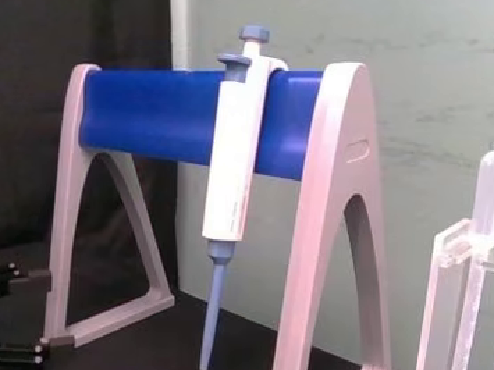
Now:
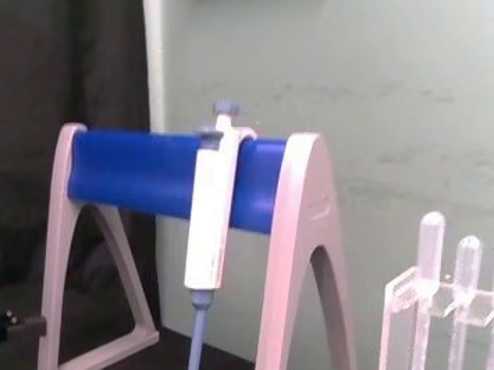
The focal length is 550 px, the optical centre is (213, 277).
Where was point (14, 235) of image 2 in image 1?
[27, 193]
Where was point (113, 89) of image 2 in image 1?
[133, 41]
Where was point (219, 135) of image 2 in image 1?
[246, 63]
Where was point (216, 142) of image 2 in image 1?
[242, 72]
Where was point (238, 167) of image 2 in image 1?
[267, 103]
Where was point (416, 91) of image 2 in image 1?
[463, 40]
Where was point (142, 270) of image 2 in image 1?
[160, 235]
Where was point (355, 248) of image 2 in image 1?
[387, 215]
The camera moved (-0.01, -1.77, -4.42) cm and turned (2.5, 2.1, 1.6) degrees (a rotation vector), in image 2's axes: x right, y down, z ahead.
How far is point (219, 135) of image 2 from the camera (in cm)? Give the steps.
Match in image 1: (246, 63)
Lens distortion: small
Corrected for the turn = (246, 63) rotated by (-2.5, -2.1, -1.6) degrees = (220, 90)
Parallax in y = 90 - 135 = -45 px
Pixels from centre = 90 - 277 = -187 px
Depth = (focal length · move down - pixels from centre · move ahead) / parallax = (550 · (-1.77) - (-187) · (-4.42)) / (-45) = (-973.5 - 826.54) / (-45) = -1800.04 / (-45) = 40.0 cm
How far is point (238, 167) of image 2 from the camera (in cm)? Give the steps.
Match in image 1: (267, 103)
Lens distortion: small
Corrected for the turn = (267, 103) rotated by (-2.5, -2.1, -1.6) degrees = (242, 128)
Parallax in y = 128 - 167 = -39 px
Pixels from centre = 128 - 277 = -149 px
Depth = (focal length · move down - pixels from centre · move ahead) / parallax = (550 · (-1.77) - (-149) · (-4.42)) / (-39) = (-973.5 - 658.58) / (-39) = -1632.08 / (-39) = 41.8 cm
